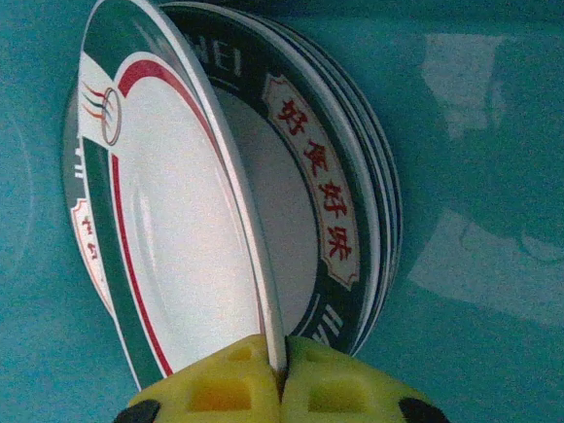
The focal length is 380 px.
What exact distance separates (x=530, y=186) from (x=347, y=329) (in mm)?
83

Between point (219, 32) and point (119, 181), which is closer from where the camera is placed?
point (219, 32)

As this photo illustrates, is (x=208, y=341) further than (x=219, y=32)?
Yes

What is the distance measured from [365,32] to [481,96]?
5.1 cm

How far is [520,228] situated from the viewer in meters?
0.143

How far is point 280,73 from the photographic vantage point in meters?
0.120

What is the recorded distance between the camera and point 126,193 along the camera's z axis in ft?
0.600

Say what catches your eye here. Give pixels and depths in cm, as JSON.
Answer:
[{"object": "green-and-red-edged plate", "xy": [175, 223], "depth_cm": 16.3}]

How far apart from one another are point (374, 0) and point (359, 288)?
10.8cm

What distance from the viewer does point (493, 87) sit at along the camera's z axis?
0.135 metres

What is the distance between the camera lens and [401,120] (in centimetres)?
15.4

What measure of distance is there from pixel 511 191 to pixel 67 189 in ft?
0.757

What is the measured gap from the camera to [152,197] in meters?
0.171

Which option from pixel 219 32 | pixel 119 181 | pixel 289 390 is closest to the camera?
pixel 289 390

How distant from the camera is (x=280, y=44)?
117mm

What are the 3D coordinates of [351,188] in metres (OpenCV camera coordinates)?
(0.022, -0.007, 0.120)

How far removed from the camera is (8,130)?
0.209 m

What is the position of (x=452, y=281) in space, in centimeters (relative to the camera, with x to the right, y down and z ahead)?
(7.1, 2.9, 16.0)
